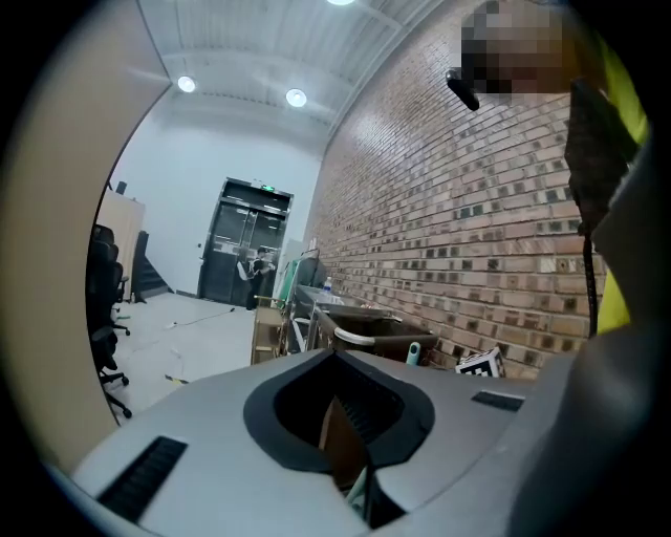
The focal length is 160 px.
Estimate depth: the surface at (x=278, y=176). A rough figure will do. 13 feet.
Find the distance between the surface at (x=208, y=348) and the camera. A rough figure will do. 5 feet.
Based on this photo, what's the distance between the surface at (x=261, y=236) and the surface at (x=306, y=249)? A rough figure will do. 5 feet.
